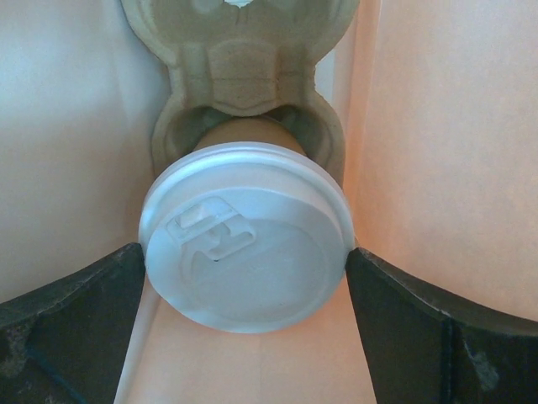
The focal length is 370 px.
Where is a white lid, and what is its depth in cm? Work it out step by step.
Position in the image: (246, 235)
Opposite edges: (139, 237), (353, 237)
Size in pixels = 353 − 139 = 214 px
True size ≈ 8.2 cm
Depth = focal length × true size / size in pixels = 370 × 8.2 / 214 = 14.2 cm
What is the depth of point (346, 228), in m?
0.141
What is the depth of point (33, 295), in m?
0.091
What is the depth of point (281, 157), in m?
0.134
